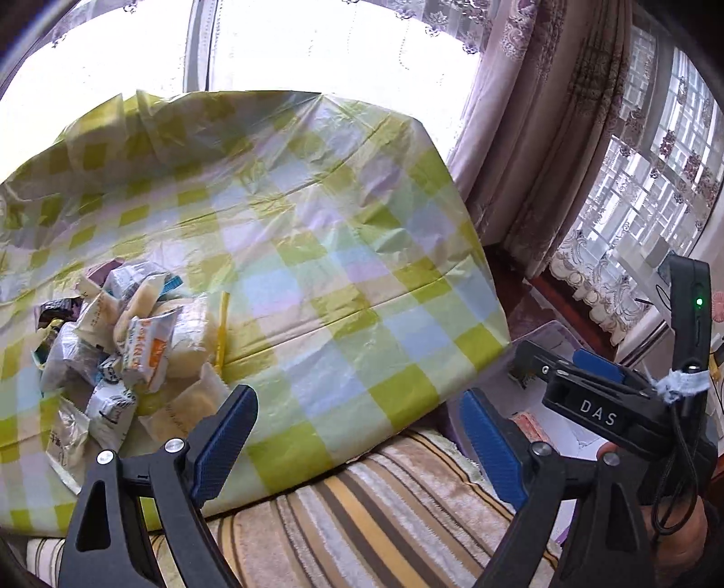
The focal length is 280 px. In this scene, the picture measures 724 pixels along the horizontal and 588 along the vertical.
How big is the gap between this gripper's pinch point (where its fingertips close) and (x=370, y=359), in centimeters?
12.4

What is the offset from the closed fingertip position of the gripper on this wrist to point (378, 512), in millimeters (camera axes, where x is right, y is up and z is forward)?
(13, -90, 10)

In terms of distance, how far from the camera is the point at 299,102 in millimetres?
469

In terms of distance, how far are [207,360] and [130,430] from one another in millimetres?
103

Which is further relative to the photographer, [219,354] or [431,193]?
[431,193]

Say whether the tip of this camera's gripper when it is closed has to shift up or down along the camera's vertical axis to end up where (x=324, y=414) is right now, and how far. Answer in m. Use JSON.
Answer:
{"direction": "down", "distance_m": 0.047}

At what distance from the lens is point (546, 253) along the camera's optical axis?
1.307 meters

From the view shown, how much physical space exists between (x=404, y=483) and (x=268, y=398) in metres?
0.125

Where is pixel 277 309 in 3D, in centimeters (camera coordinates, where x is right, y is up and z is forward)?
(-7.9, 0.3, 27.1)

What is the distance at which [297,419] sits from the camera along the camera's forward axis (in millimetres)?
205

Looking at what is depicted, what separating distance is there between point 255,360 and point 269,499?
0.119 metres

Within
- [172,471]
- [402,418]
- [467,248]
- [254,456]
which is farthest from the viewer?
[467,248]

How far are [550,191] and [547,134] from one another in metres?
0.332

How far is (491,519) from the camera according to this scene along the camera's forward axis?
13.1cm

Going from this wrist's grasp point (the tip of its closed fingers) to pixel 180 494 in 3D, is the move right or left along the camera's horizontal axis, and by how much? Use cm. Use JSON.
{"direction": "left", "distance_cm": 4.3}

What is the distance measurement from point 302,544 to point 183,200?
19.43 inches

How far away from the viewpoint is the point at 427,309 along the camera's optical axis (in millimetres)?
309

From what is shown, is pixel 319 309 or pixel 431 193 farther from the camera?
pixel 431 193

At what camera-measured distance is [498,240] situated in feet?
5.142

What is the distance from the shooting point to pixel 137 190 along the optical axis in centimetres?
38.2

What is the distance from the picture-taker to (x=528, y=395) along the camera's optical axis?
1.319ft

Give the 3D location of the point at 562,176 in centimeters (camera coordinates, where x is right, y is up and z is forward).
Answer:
(108.2, 71.8, 104.4)

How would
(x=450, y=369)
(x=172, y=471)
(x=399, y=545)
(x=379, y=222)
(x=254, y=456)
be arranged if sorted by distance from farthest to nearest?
(x=379, y=222)
(x=450, y=369)
(x=254, y=456)
(x=399, y=545)
(x=172, y=471)

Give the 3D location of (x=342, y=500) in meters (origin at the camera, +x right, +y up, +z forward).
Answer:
(-0.010, -0.124, 0.154)

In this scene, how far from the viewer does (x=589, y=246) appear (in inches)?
46.08

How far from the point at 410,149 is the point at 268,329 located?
31.3 cm

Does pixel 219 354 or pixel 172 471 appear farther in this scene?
pixel 219 354
